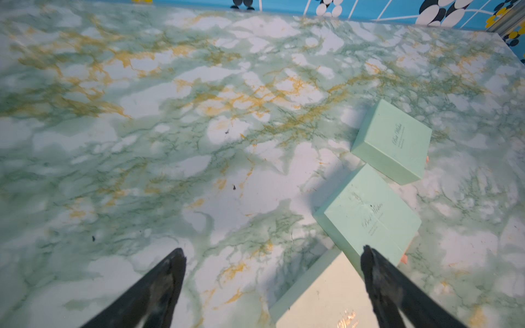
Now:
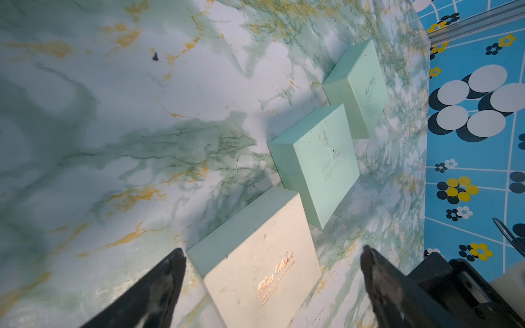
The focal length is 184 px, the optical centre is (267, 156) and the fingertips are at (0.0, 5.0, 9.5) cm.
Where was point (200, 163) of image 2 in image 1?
[267, 242]
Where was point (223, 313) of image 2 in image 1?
out of view
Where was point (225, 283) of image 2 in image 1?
out of view
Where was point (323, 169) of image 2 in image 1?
[365, 225]
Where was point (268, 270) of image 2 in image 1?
[330, 327]
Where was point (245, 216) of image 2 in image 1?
[303, 278]
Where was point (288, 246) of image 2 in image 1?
[345, 303]
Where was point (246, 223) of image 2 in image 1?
[304, 284]
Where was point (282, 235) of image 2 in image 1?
[335, 292]
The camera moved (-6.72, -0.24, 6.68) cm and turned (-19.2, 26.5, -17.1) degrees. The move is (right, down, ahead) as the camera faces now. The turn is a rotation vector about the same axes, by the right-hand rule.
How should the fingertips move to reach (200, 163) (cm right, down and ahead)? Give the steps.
In image 1: (267, 242)
Lens distortion: small
Without the rotation = (267, 242) rotated by (19.2, -26.5, 17.1) degrees = (162, 164)
Shift in x = 162 − 200 = -38 px
Pixels from centre = 162 − 267 = -105 px
Depth = (focal length × move right − pixels from centre × move ahead) / shift = (184 × (-6.72) − (-105) × 6.68) / (-38) = (-1236.48 − (-701.4)) / (-38) = -535.08 / (-38) = 14.1 cm
Right of the camera = (x − centre x) × depth / focal length = (200 − 267) × 14.1 / 184 = -5.1 cm
Down from the camera = (y − centre y) × depth / focal length = (163 − 156) × 14.1 / 184 = 0.5 cm
From the fingertips = (right, down, depth) − fingertips = (-5.1, 0.5, 14.1) − (0.0, 5.0, 9.5) = (-5.1, -4.5, 4.6) cm
Would the fingertips close on that exact spot? no
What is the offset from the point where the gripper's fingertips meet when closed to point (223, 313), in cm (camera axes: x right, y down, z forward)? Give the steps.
In image 1: out of view, so can't triangulate
Depth by eye ≈ 12.1 cm
Right of the camera ≈ -2.9 cm
Down from the camera ≈ 9.7 cm
From the fingertips = (right, down, depth) − fingertips = (-2.9, 9.7, 12.1) − (0.0, 5.0, 9.5) = (-2.9, 4.7, 2.6) cm
Would the fingertips close on that exact spot? no
